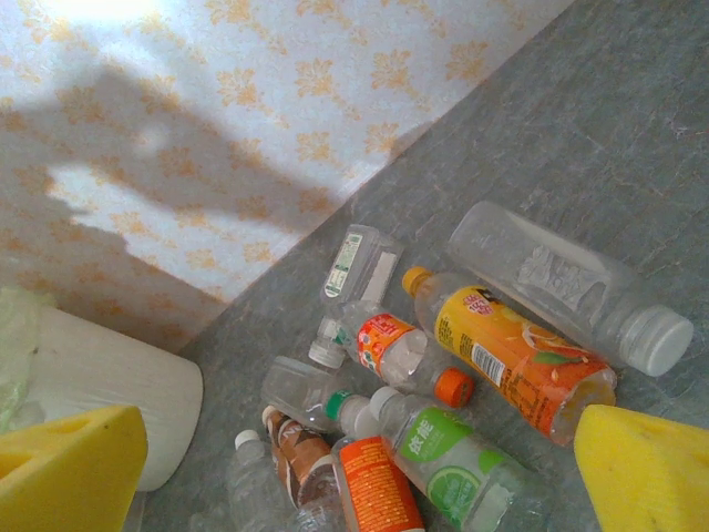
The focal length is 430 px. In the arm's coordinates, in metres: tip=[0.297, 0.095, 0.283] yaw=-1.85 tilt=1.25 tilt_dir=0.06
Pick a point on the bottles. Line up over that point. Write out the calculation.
Bottles: pixel (521, 344)
Where the gripper would land: (697, 526)
Offset right in the image ~ -0.048 m
Offset up in the image ~ 0.108 m
Image right, in the arm's axes = (cos(yaw), sin(yaw)) = (cos(-1.85), sin(-1.85)) = (-0.276, -0.961)
Image up, in the arm's axes = (-sin(yaw), cos(yaw)) = (0.961, -0.276)
Move = offset right * image right + offset up * image up = -0.048 * (-0.276, -0.961) + 0.108 * (0.961, -0.276) = (0.117, 0.016) m
Target = tip + move = (0.297, 0.095) + (0.117, 0.016) = (0.414, 0.111) m
Distance to move = sqrt(0.117**2 + 0.016**2) = 0.118 m
Already lined up (within 0.02 m)? 0.118 >= 0.02, so no
